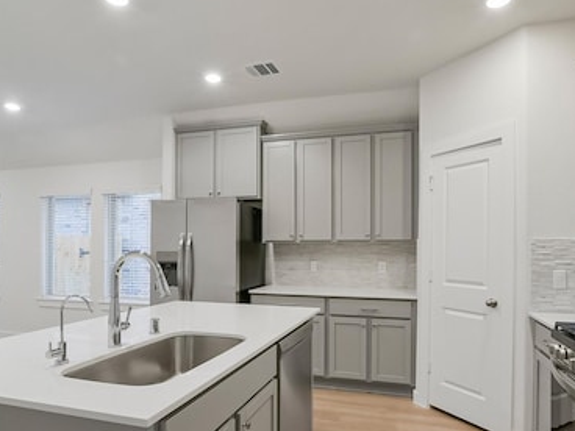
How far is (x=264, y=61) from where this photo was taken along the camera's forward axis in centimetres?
335

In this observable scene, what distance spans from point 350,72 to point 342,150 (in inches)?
31.8

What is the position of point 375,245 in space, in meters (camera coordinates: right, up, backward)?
(0.97, -0.34, -4.28)

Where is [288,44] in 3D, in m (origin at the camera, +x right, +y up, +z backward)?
(0.01, 1.27, -3.07)

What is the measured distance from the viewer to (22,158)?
6.02 m

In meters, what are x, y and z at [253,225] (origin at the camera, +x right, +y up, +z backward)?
(-0.36, -0.12, -4.31)

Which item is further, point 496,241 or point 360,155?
point 360,155

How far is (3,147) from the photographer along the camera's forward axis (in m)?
5.84

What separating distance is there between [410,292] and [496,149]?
169 centimetres

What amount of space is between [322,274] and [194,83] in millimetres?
2364

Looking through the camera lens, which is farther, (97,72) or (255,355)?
(97,72)

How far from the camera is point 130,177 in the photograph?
5.65 m

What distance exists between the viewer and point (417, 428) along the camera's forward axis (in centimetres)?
287

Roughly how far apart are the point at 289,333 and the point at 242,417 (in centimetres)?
61

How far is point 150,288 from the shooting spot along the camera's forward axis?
479cm

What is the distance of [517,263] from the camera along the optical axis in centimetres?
262

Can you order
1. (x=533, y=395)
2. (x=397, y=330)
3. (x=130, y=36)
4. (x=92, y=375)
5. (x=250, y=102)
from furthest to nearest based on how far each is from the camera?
(x=250, y=102) > (x=397, y=330) > (x=130, y=36) > (x=533, y=395) > (x=92, y=375)

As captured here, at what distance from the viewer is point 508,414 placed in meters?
2.57

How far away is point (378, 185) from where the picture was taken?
155 inches

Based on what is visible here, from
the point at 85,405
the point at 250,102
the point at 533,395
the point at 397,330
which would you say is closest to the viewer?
the point at 85,405

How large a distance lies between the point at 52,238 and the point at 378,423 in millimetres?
5448

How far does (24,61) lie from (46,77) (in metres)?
0.30
